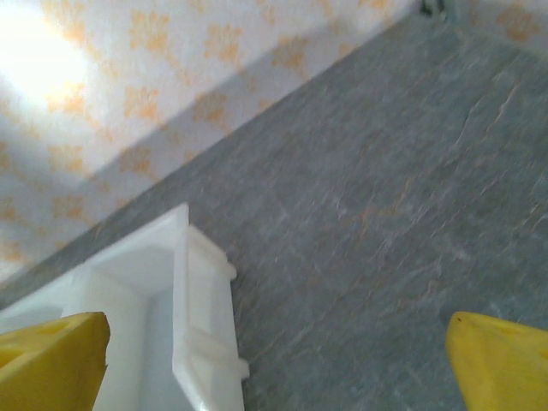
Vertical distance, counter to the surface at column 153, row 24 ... 165 mm
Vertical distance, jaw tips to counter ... 147 mm
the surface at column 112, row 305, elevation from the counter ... 49 mm
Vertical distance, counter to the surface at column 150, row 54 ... 139 mm
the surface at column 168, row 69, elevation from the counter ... 113 mm
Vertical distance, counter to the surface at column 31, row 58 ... 213 mm
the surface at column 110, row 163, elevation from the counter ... 54 mm
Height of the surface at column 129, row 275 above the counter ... 50 mm
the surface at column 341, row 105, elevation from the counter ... 0 mm
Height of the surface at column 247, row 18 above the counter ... 106 mm
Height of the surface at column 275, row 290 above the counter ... 0 mm
